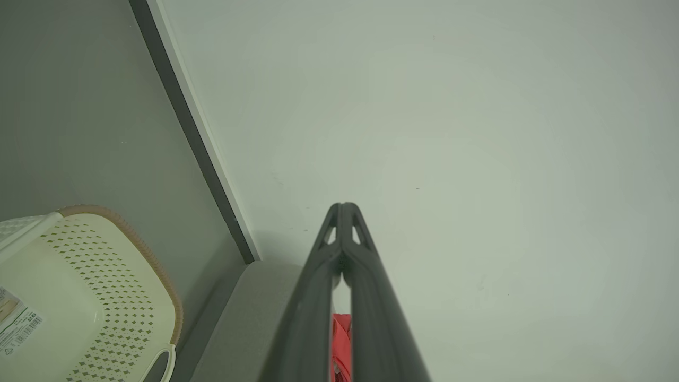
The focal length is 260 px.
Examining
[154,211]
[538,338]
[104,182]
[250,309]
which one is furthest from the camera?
[538,338]

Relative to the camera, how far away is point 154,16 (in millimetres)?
482

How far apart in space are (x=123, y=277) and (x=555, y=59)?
0.818 meters

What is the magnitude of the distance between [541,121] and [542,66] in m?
0.106

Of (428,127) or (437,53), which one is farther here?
(428,127)

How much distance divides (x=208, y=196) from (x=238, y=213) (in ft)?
0.304

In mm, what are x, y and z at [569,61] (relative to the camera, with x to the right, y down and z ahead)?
(417, -256, 443)

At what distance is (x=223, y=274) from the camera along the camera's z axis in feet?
2.568

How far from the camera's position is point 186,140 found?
2.047 ft

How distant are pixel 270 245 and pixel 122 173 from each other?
0.428 m

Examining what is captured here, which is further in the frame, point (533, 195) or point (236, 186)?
point (236, 186)

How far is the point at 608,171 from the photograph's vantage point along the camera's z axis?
0.528m

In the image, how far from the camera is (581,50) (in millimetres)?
432

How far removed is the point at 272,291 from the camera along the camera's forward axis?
68.6cm

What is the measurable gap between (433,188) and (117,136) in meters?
0.682

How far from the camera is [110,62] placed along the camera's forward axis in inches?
18.41

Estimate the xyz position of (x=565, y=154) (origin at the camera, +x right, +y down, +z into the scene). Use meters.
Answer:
(0.482, -0.102, 0.529)

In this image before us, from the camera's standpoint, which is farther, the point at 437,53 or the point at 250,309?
the point at 250,309

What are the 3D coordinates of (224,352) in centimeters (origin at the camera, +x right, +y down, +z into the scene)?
(-26.4, 34.3, 57.0)

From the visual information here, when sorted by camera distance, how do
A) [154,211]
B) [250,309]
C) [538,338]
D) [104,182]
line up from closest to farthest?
1. [104,182]
2. [154,211]
3. [250,309]
4. [538,338]

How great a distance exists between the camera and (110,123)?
470 mm

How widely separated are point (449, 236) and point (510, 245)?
16.7cm

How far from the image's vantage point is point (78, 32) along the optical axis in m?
0.406
